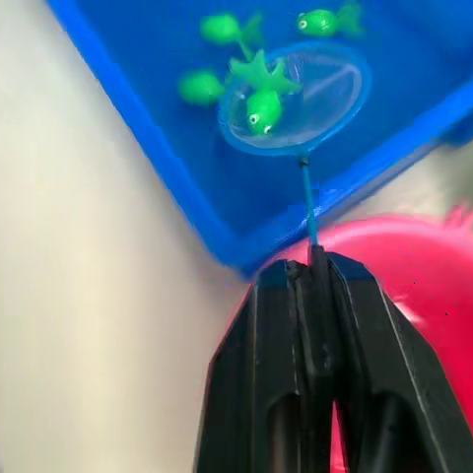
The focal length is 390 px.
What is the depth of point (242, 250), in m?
0.136
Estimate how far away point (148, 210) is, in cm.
22.9
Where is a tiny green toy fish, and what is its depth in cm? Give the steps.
Position in the image: (221, 30)
Endpoints: (203, 37), (262, 37)
Span in the image = 262 - 203 = 59 px
Actual span ≈ 3.8 cm
Distance = focal length * actual span / span in the image = 390 * 3.8 / 59 = 25.1 cm
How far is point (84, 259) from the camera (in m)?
0.224
